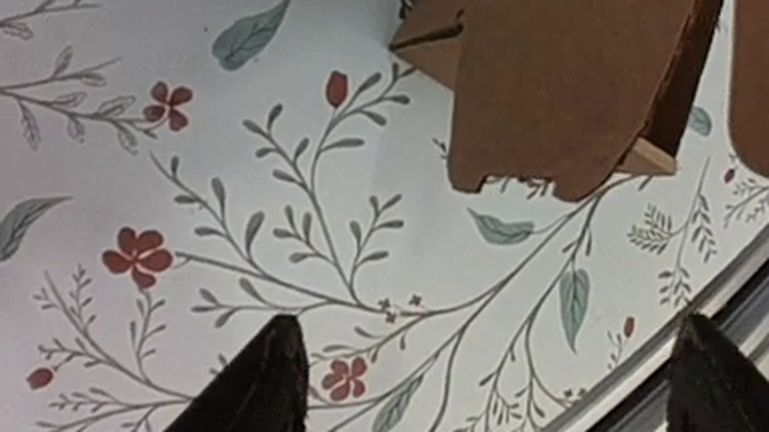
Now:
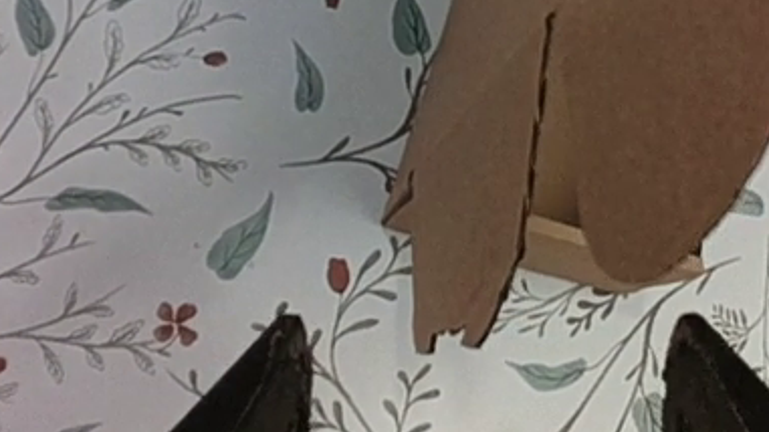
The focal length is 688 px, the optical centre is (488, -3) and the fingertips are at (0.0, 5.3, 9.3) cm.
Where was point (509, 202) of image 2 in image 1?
[638, 79]
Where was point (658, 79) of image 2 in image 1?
out of view
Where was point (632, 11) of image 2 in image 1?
out of view
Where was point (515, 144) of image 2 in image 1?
[656, 28]
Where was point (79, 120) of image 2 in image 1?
out of view
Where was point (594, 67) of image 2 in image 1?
out of view
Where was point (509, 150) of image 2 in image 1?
[646, 31]
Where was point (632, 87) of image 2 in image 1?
out of view
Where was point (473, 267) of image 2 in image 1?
[568, 126]
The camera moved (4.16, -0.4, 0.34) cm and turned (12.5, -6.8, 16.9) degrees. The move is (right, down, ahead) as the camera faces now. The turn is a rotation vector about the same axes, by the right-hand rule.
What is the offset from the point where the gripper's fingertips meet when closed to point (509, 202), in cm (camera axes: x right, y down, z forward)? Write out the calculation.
In image 1: (638, 79)
Lens distortion: small
Corrected for the turn = (638, 79) rotated by (-12.5, 6.8, -16.9) degrees = (777, 177)
Disparity in x = 777 − 509 = 268 px
Pixels from centre = 777 − 488 = 289 px
Depth = (focal length × move right − pixels from centre × move ahead) / disparity = (688 × 4.16 − 289 × 0.34) / 268 = (2862.08 − 98.26) / 268 = 2763.82 / 268 = 10.3 cm
Right of the camera = (x − centre x) × depth / focal length = (509 − 488) × 10.3 / 688 = 0.3 cm
Down from the camera = (y − centre y) × depth / focal length = (202 − (-3)) × 10.3 / 688 = 3.1 cm
From the fingertips = (right, down, depth) − fingertips = (0.3, 3.1, 10.3) − (0.0, 5.3, 9.3) = (0.3, -2.2, 1.0) cm
Between the fingers? no
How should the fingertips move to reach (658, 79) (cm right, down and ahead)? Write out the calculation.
In image 1: out of view, so can't triangulate
Depth by eye ≈ 7.3 cm
Right of the camera = (x − centre x) × depth / focal length = (658 − 488) × 7.3 / 688 = 1.8 cm
Down from the camera = (y − centre y) × depth / focal length = (79 − (-3)) × 7.3 / 688 = 0.9 cm
From the fingertips = (right, down, depth) − fingertips = (1.8, 0.9, 7.3) − (0.0, 5.3, 9.3) = (1.8, -4.4, -2.0) cm
Between the fingers? no
